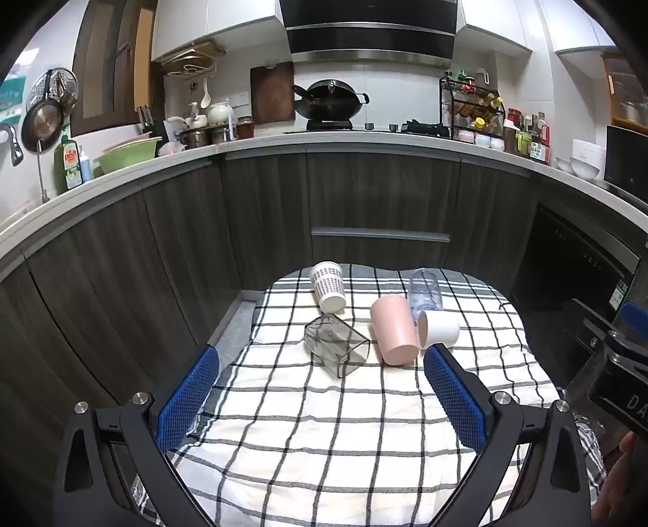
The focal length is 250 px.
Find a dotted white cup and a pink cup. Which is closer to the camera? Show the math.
Dotted white cup: at (328, 285), depth ≈ 48.5 cm
Pink cup: at (395, 329), depth ≈ 36.9 cm
Depths: 36.9 < 48.5
Answer: pink cup
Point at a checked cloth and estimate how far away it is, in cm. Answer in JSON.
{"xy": [324, 425], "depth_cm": 29.2}
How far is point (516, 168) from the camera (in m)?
0.711
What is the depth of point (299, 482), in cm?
22.1
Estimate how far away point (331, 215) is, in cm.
97.9
